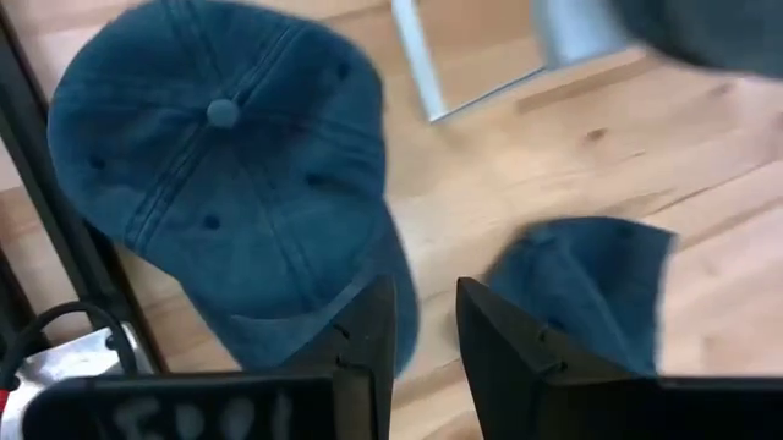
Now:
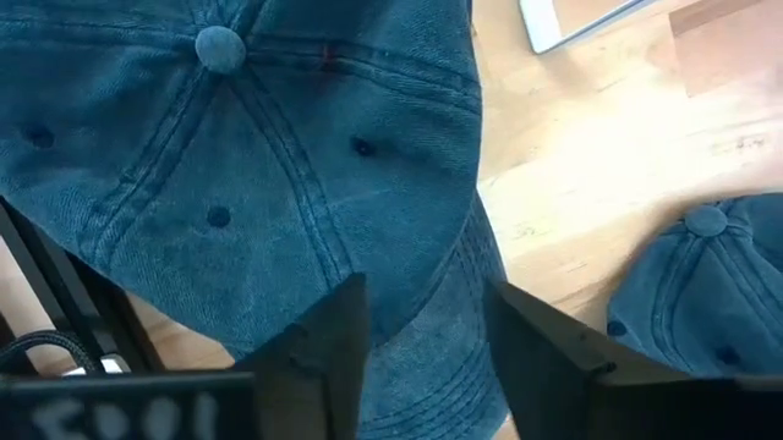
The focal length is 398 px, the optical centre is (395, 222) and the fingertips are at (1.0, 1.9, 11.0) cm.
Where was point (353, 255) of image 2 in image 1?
[305, 244]
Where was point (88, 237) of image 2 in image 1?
[134, 228]
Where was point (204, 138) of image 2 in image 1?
[204, 170]
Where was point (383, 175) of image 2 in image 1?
[325, 198]
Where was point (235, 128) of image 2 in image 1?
[226, 165]
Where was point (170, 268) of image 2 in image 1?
[185, 252]
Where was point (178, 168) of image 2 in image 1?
[184, 188]
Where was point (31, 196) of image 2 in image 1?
[96, 201]
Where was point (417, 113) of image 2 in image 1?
[348, 160]
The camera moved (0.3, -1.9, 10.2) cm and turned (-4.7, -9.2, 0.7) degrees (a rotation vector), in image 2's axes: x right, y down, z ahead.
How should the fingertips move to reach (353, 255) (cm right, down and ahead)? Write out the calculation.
Same point in image 1: (305, 244)
Lens distortion: small
Corrected for the turn = (305, 244) rotated by (4.7, 9.2, -0.7) degrees = (371, 212)
Shift in y = 212 - 255 = -43 px
Pixels from centre = 212 - 222 = -10 px
Depth = (focal length · move down - pixels from centre · move ahead) / shift = (398 · (-1.9) - (-10) · 10.2) / (-43) = (-756.2 - (-102)) / (-43) = -654.2 / (-43) = 15.2 cm
Right of the camera = (x - centre x) · depth / focal length = (353 - 395) · 15.2 / 398 = -1.6 cm
Down from the camera = (y - centre y) · depth / focal length = (255 - 222) · 15.2 / 398 = 1.3 cm
Offset = (right, down, depth) - fingertips = (-1.6, 1.3, 15.2) - (1.0, 1.9, 11.0) = (-2.6, -0.6, 4.2) cm
Would the fingertips close on that exact spot? no
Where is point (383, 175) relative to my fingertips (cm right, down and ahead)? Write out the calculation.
Same point in image 1: (325, 198)
Lens distortion: small
Corrected for the turn = (325, 198) rotated by (4.7, 9.2, -0.7) degrees = (389, 166)
Shift in y = 166 - 175 = -9 px, too small to triangulate
Depth ≈ 14.5 cm
Right of the camera = (x - centre x) · depth / focal length = (383 - 395) · 14.5 / 398 = -0.4 cm
Down from the camera = (y - centre y) · depth / focal length = (175 - 222) · 14.5 / 398 = -1.7 cm
Offset = (right, down, depth) - fingertips = (-0.4, -1.7, 14.5) - (1.0, 1.9, 11.0) = (-1.4, -3.6, 3.5) cm
Would the fingertips close on that exact spot? no
